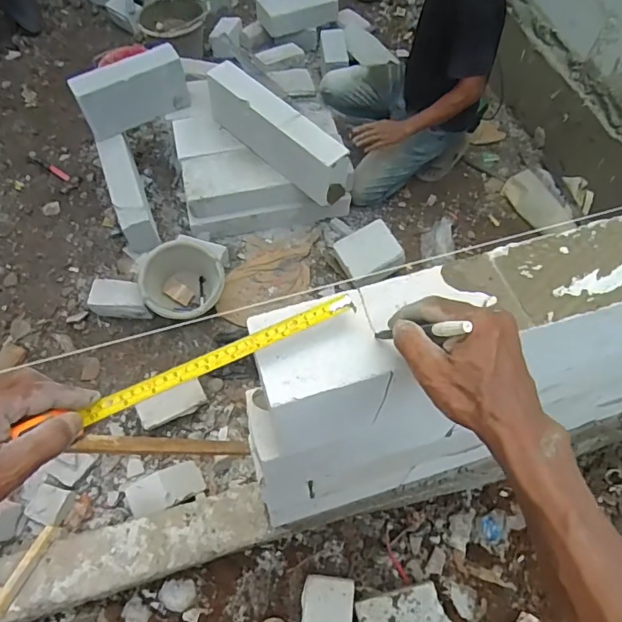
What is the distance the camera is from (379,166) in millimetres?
1927

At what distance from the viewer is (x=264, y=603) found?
1263 millimetres

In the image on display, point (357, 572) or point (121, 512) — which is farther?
point (121, 512)

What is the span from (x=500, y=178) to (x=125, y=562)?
1960 millimetres

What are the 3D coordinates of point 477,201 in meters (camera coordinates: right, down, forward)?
(0.693, -0.456, 2.120)

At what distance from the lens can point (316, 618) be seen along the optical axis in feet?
3.740

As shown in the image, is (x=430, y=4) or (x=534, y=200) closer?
(x=430, y=4)

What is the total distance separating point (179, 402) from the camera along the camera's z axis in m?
1.558

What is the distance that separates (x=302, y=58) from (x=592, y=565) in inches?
96.44

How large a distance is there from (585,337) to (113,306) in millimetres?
1474

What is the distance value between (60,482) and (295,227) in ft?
3.802

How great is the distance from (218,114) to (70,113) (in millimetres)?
800

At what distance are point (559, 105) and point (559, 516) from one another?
7.391 ft

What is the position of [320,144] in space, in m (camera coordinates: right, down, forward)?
(0.031, -0.534, 1.642)

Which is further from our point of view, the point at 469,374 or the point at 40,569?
the point at 40,569

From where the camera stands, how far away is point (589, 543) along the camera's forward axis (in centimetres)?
32.0

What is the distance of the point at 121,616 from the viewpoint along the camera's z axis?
4.130 feet

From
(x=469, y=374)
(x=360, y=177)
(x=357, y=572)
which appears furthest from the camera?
(x=360, y=177)

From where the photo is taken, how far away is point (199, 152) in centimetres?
192.0

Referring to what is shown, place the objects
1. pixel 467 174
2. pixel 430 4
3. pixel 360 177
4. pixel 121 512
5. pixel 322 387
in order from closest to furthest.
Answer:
1. pixel 322 387
2. pixel 121 512
3. pixel 430 4
4. pixel 360 177
5. pixel 467 174

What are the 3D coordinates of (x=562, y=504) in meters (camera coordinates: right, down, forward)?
(0.162, 0.125, 0.329)

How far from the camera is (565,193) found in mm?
2105

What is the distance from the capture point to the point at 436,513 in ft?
4.507
